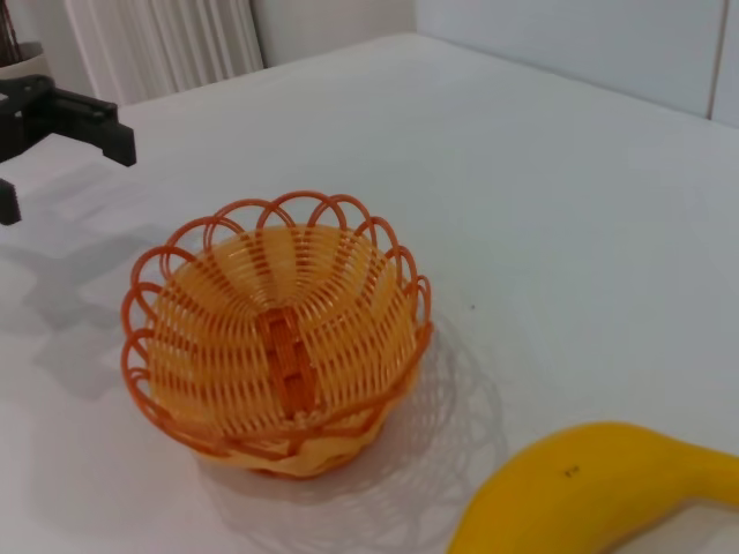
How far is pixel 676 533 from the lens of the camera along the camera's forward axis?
0.714 feet

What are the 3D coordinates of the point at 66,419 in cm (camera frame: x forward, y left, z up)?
(30.6, 13.4, -6.1)

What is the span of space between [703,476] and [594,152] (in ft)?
0.911

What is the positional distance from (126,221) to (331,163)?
5.77 inches

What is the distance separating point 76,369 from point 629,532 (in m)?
0.253

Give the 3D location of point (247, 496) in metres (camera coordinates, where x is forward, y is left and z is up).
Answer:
(0.255, 0.047, -0.079)

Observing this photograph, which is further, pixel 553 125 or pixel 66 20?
pixel 66 20

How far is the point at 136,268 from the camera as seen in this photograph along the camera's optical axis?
1.052 ft

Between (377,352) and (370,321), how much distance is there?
2.2 cm

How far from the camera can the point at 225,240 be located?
0.355 m

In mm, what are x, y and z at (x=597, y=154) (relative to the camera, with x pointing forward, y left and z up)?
(457, -143, 81)

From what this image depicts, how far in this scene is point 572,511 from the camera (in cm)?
21.3

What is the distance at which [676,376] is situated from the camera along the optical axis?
0.907 ft

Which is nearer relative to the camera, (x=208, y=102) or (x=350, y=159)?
(x=350, y=159)

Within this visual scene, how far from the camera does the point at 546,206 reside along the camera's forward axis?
0.408 m

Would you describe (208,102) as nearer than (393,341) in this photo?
No

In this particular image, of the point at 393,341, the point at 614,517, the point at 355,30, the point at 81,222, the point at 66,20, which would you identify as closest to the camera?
the point at 614,517

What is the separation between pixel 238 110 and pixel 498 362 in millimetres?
427

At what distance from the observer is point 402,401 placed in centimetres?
28.6

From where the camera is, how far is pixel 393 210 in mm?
431

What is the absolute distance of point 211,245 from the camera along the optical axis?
1.164 feet

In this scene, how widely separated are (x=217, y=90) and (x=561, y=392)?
535 millimetres

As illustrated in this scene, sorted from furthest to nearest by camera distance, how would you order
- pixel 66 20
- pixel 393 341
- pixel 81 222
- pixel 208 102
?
pixel 66 20
pixel 208 102
pixel 81 222
pixel 393 341
